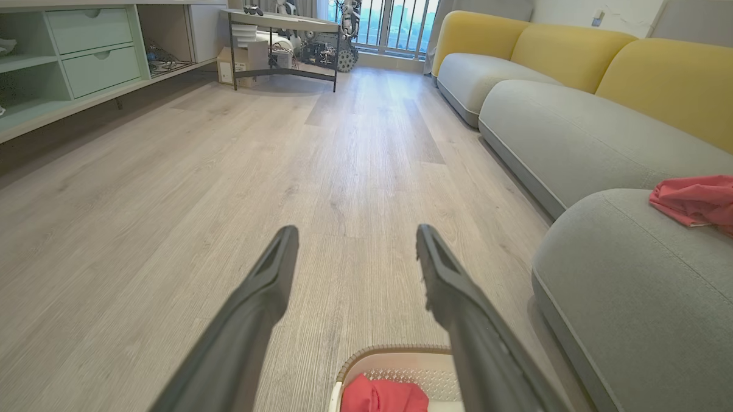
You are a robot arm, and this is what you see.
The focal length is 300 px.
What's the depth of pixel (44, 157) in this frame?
41.4 inches

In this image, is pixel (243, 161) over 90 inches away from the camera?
no

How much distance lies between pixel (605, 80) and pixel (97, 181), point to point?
92.5 inches

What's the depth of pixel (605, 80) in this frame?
60.8 inches

